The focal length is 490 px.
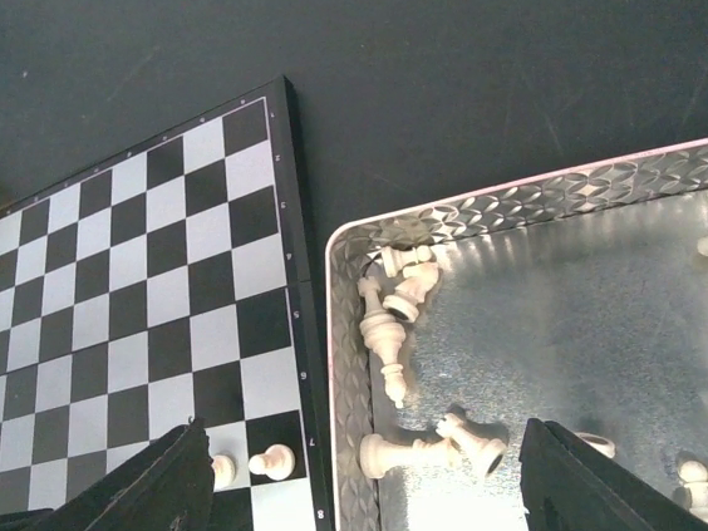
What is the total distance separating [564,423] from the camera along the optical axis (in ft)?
0.66

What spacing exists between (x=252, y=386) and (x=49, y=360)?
16.0cm

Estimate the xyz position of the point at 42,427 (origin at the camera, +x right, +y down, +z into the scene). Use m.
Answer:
(-0.194, 0.101, 0.299)

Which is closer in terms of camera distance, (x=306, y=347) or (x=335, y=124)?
(x=306, y=347)

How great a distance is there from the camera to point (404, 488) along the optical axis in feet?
0.71

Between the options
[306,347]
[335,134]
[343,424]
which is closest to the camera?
[343,424]

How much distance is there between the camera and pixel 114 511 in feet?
0.20

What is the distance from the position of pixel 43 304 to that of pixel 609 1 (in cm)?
38.8

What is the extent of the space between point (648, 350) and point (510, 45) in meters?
0.17

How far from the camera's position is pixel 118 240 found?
321mm

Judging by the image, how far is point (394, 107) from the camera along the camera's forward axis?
28.6 centimetres

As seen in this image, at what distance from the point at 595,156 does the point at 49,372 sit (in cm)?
34.1

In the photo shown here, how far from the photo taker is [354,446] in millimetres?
207

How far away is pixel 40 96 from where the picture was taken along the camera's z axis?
17.50 inches

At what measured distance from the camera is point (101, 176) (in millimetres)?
348

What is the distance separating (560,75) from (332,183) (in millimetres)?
132

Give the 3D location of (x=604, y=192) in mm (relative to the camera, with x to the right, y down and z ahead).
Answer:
(103, -30, 202)

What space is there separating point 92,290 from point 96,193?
0.241ft

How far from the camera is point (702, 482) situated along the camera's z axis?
0.564 feet

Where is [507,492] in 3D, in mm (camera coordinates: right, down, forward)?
(64, 95, 201)

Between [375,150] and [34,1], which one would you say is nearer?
[375,150]

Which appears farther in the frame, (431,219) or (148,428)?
(148,428)

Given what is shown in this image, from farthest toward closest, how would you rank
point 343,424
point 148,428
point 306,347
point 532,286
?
1. point 148,428
2. point 306,347
3. point 532,286
4. point 343,424
